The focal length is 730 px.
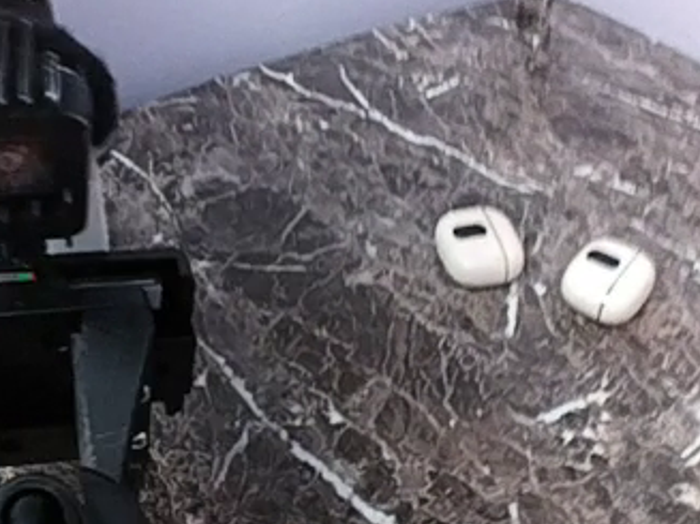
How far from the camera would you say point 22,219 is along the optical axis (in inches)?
6.13

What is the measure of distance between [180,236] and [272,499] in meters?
0.20

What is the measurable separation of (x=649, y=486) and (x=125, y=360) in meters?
0.24

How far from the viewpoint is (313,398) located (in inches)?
13.62

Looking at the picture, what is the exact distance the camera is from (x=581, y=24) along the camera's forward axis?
26.66 inches

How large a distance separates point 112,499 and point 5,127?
3.10 inches

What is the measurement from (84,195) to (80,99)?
0.088 ft

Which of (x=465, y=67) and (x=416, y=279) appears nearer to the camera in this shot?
(x=416, y=279)

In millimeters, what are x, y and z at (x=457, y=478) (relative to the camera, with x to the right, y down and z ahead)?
(48, 93, 309)

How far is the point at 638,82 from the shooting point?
0.58 meters

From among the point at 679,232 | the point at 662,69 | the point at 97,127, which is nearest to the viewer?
the point at 97,127

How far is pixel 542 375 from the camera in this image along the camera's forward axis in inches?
13.83

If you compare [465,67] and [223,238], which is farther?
[465,67]

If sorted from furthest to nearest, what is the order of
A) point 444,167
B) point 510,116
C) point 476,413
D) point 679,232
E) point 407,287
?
point 510,116, point 444,167, point 679,232, point 407,287, point 476,413

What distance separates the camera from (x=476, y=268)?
389 mm

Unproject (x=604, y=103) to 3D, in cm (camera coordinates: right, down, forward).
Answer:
(20.3, -12.7, 55.4)

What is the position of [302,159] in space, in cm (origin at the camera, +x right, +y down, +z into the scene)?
(-3.2, -7.1, 50.7)

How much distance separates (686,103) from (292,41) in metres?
0.37

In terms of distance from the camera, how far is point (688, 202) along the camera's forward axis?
454 mm

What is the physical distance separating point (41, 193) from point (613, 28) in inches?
25.65

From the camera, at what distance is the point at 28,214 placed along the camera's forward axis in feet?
0.51

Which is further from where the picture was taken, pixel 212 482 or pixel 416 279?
pixel 416 279

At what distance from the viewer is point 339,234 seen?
1.446 feet
